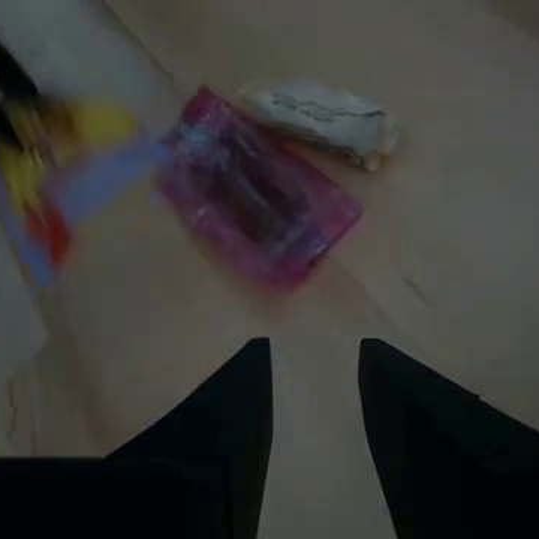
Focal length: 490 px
Robot, how far forward along the tool axis is the pink packet from your fingertips?

12.0 cm

Say the move that gets the fingers lined up with the pink packet.

Left by 2.1 cm; up by 1.2 cm

